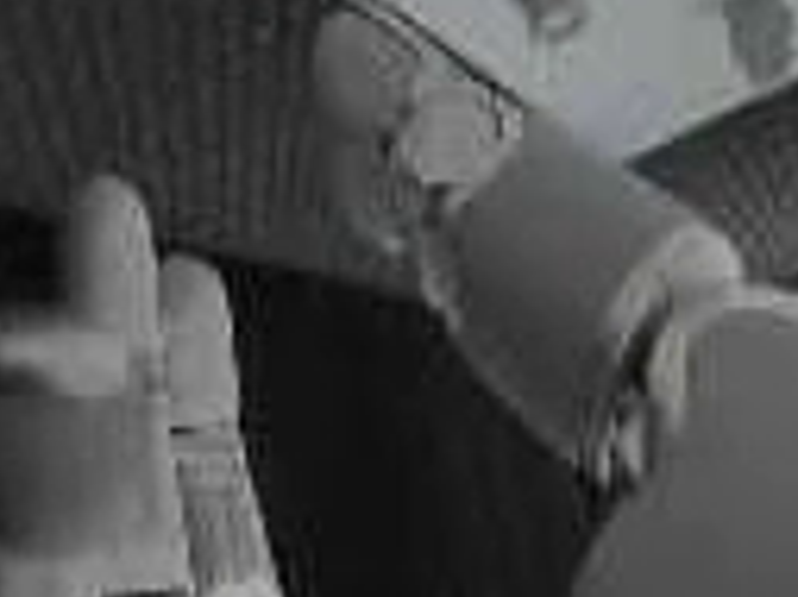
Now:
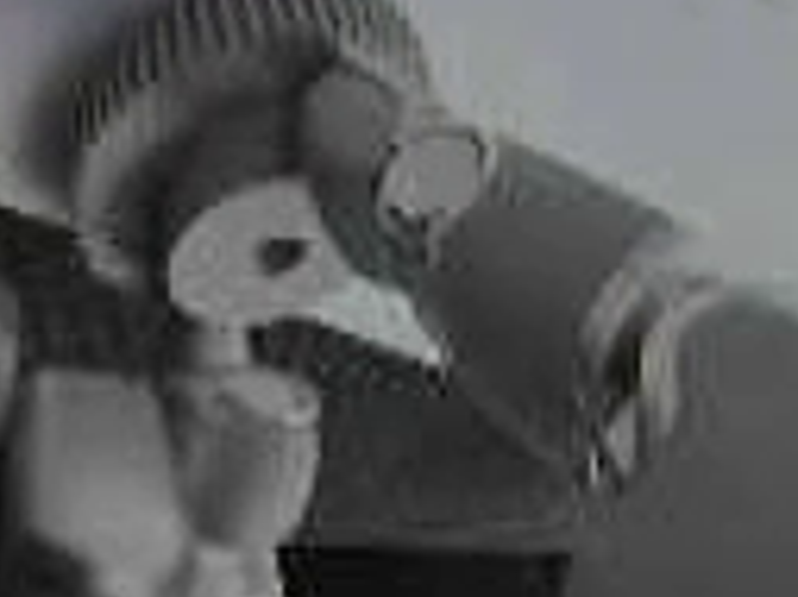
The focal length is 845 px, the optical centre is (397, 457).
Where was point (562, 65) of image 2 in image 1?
out of view
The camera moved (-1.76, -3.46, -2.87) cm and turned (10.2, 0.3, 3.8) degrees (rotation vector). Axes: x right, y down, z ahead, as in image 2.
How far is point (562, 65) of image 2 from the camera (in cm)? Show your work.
Match in image 1: out of view, so can't triangulate
Estimated depth: about 14.8 cm
